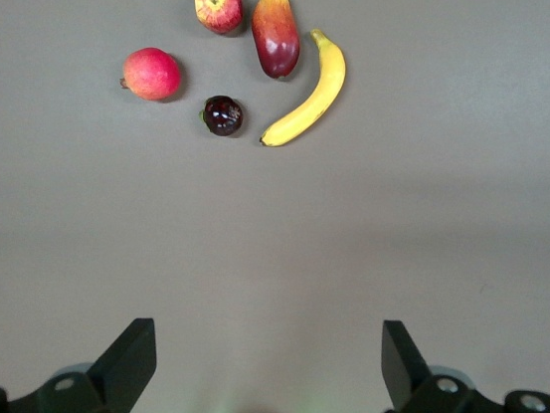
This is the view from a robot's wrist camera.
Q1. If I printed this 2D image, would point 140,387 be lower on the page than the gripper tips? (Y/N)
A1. Y

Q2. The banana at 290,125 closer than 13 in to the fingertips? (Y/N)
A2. N

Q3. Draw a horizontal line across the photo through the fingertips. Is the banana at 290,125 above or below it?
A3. above

